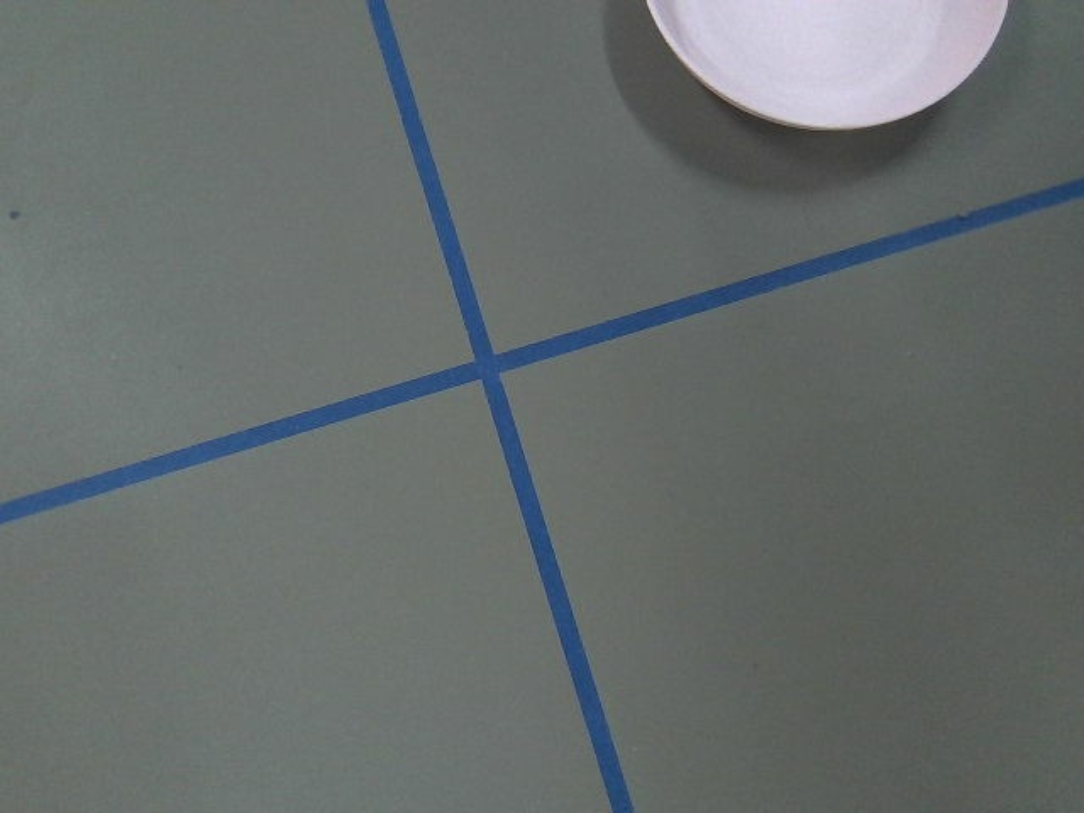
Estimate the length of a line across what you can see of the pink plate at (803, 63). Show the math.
Physical span ≈ 15.2 cm
Edges: (686, 64), (978, 64)
Span in the image = 978 − 686 = 292 px
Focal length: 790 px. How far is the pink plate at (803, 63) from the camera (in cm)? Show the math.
Depth = focal length × physical span / span in the image = 790 × 15.2 / 292 = 41.1 cm
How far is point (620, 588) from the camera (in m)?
0.40
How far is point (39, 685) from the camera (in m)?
0.39
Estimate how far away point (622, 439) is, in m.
0.41
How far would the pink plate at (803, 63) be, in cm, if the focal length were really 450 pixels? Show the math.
Depth = focal length × physical span / span in the image = 450 × 15.2 / 292 = 23.4 cm
